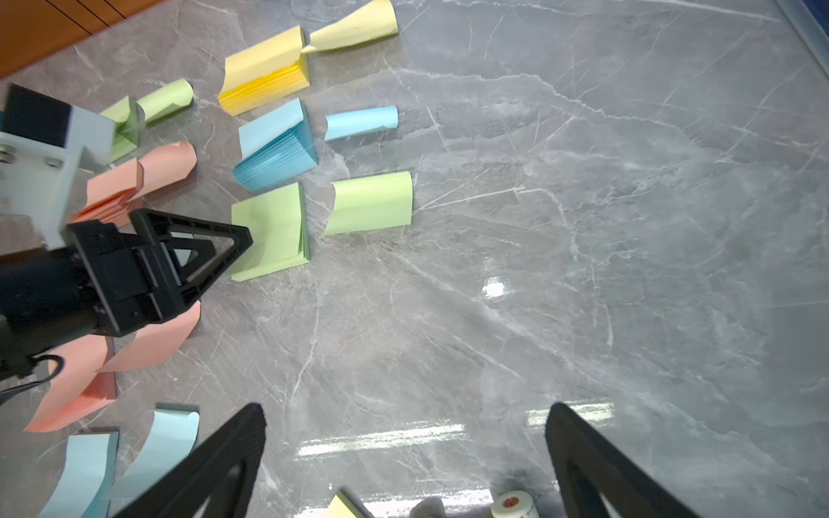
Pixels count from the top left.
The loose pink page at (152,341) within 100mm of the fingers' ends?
No

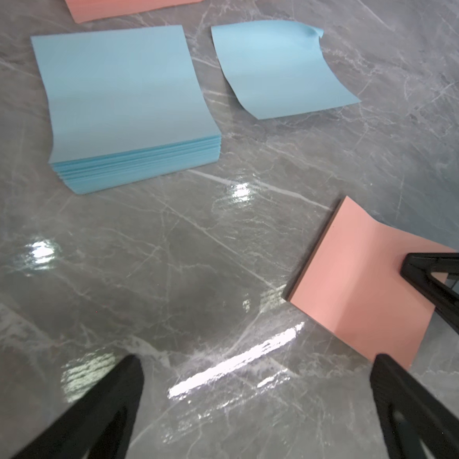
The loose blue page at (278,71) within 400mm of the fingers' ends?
Yes

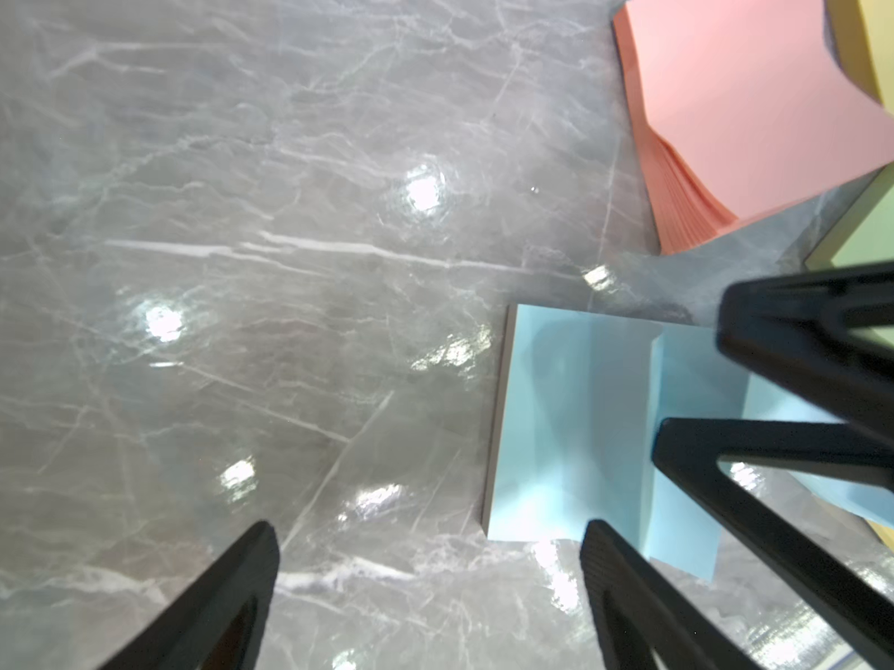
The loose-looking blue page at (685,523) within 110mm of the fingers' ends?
Yes

